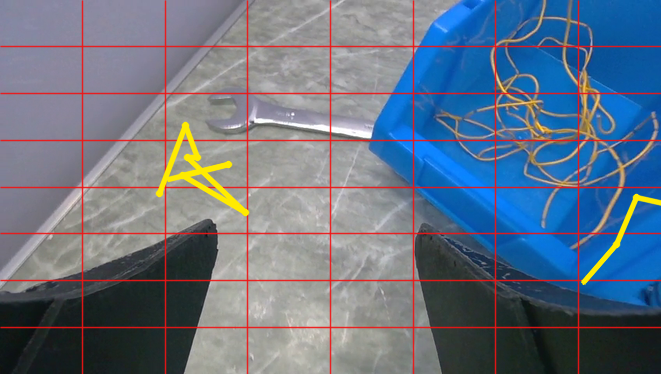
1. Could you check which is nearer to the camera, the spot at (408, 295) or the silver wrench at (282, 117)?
spot at (408, 295)
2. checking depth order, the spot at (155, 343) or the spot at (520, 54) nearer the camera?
spot at (155, 343)
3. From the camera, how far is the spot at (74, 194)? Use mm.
276
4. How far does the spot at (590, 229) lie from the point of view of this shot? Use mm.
193
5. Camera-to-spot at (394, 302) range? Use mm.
232
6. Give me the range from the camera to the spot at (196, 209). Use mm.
266
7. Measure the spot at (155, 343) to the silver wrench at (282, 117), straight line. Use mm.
231
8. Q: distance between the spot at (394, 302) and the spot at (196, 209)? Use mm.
166
